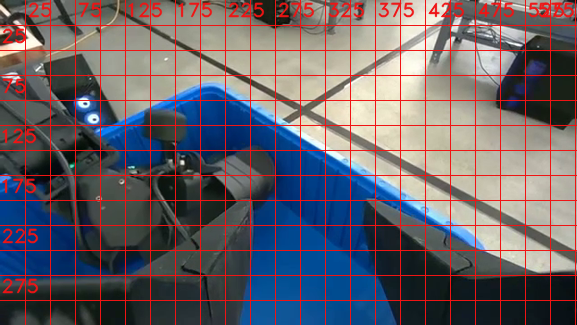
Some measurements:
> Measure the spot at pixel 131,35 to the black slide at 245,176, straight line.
around 3.77 meters
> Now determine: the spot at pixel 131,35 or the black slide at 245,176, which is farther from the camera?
the spot at pixel 131,35
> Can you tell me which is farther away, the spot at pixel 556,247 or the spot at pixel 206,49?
the spot at pixel 206,49
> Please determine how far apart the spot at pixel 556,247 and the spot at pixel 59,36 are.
around 4.96 meters
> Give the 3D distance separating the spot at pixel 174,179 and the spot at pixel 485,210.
around 1.79 meters
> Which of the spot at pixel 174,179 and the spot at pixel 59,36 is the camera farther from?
the spot at pixel 59,36
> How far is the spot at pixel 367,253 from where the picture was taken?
around 0.50 meters
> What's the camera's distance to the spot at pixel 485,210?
around 1.61 meters
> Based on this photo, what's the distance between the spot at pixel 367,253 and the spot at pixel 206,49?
around 3.11 meters
